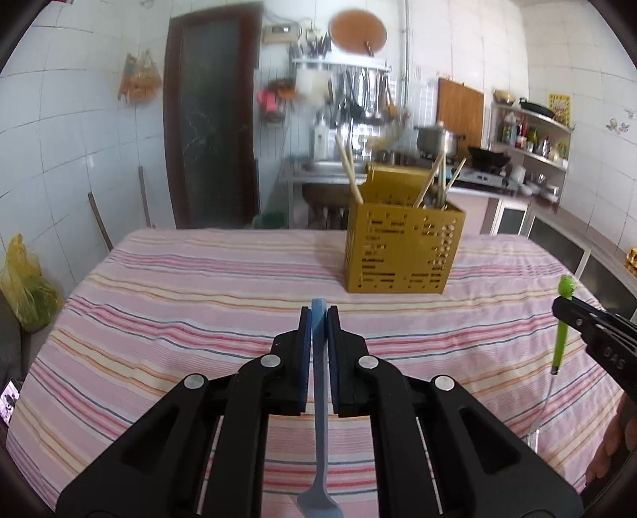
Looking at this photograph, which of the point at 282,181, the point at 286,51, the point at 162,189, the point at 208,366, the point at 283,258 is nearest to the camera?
the point at 208,366

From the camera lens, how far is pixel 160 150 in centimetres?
131.3

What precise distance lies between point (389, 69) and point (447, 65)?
0.514 meters

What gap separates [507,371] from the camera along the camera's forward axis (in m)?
0.200

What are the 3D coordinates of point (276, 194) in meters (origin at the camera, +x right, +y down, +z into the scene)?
(-0.272, -0.389, 1.560)

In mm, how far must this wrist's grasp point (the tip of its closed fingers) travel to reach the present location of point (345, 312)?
175

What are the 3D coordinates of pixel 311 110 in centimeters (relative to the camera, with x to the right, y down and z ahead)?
(-4.3, -86.4, 130.8)

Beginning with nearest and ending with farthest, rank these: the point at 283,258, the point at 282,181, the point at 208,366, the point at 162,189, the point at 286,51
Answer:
1. the point at 208,366
2. the point at 283,258
3. the point at 282,181
4. the point at 286,51
5. the point at 162,189

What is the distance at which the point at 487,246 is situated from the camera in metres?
0.461

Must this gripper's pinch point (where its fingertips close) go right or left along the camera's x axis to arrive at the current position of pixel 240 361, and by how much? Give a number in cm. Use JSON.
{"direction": "left", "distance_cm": 7.9}

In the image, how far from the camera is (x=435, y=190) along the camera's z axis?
0.336 metres

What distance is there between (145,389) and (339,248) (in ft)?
1.204

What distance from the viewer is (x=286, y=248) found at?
0.428m

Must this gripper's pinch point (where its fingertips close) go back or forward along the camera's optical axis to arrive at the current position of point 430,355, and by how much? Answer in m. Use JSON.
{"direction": "forward", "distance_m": 0.105}

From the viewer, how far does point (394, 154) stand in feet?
4.581

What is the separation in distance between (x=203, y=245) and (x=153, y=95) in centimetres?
150.6

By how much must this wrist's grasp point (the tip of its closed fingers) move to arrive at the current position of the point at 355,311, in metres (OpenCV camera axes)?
(0.047, 0.037, 0.169)

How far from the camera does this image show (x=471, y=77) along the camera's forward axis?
120.9 centimetres

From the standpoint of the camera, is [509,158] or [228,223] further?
[228,223]

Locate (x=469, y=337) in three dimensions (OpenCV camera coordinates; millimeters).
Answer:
(189, 104, 252)

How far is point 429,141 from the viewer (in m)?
1.122

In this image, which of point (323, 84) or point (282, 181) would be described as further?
point (323, 84)

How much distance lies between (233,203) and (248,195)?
124 mm

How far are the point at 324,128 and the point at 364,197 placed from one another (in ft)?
3.853

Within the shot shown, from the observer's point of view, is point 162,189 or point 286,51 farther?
point 162,189

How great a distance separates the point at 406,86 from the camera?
125.0 cm

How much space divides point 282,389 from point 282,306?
23.6 cm
